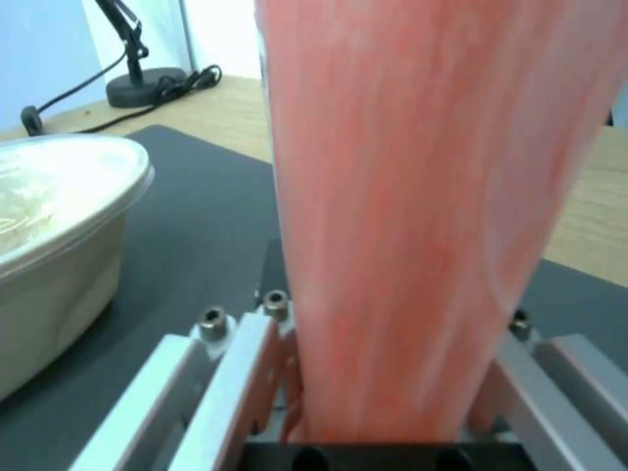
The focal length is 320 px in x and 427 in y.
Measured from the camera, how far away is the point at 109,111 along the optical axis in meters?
0.55

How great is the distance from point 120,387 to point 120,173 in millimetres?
97

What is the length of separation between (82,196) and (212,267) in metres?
0.09

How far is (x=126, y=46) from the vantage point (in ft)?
1.89

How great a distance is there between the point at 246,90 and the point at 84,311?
470 mm

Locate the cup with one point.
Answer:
(405, 197)

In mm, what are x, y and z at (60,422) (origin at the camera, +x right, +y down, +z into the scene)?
(-119, 65, 150)

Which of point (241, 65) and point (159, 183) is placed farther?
point (241, 65)

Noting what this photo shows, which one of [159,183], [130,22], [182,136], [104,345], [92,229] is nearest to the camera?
[92,229]

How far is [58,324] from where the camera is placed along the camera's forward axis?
0.16 m

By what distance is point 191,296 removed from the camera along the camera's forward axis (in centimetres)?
20.5

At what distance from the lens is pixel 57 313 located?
0.16 m

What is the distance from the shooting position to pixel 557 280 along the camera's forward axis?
195mm

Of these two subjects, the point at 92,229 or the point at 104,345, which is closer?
the point at 92,229

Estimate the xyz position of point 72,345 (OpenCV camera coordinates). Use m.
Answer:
(-0.140, 0.047, 0.183)

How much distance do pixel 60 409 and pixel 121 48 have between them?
92.0 cm

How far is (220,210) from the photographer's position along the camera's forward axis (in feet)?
0.92

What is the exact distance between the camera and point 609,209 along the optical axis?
24.8 cm
